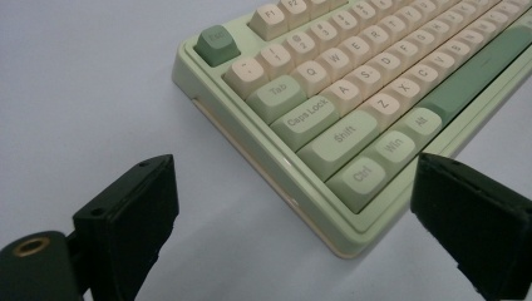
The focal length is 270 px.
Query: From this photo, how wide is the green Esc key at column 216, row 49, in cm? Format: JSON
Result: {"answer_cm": 2.0}
